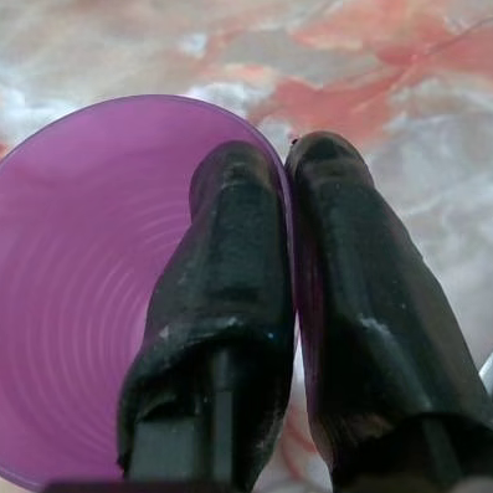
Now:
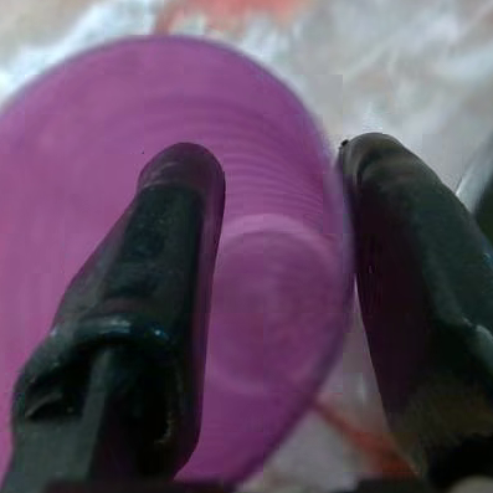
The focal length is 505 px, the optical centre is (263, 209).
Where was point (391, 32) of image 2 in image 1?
[450, 186]
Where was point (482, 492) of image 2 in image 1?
on the gripper
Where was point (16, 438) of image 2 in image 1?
on the gripper
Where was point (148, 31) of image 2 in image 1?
hidden
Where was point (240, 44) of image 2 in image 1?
hidden
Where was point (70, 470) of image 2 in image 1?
on the gripper
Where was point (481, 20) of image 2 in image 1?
out of view
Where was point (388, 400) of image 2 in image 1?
on the gripper
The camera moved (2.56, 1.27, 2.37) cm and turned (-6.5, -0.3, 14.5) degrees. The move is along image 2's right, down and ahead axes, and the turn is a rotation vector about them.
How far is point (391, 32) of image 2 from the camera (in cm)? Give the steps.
In image 1: (450, 186)
Lens distortion: small
With the camera's turn undone = (450, 186) rotated by (6.5, 0.3, -14.5) degrees = (437, 81)
Disparity in y = 81 - 32 = 49 px
Pixels from centre = 81 - 209 = -128 px
Depth = (focal length × move down - pixels from centre × move ahead) / disparity = (505 × 1.27 - (-128) × 2.37) / 49 = (641.35 - (-303.36)) / 49 = 944.71 / 49 = 19.3 cm
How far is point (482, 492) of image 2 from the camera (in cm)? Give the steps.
In image 1: it moves with the camera, so can't triangulate
Depth by eye ≈ 5.4 cm
